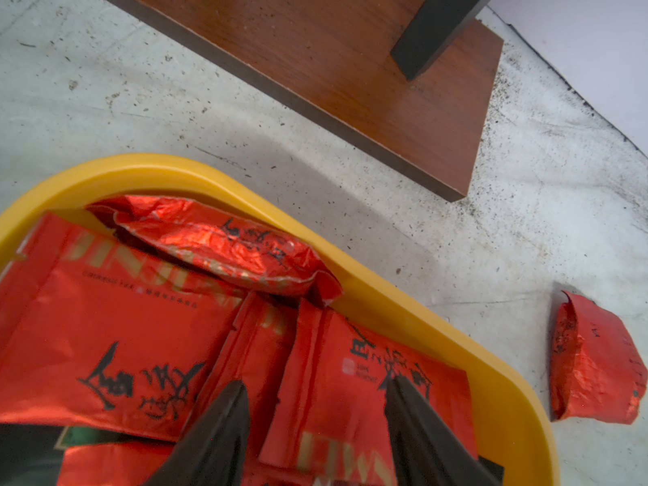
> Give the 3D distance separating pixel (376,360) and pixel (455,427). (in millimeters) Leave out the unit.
55
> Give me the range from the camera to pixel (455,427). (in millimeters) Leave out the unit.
135
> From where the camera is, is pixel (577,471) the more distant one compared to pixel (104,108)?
yep
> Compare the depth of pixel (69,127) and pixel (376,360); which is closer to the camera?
pixel (376,360)
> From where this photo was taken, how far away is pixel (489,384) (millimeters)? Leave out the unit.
144
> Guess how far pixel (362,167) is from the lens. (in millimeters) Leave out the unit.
198
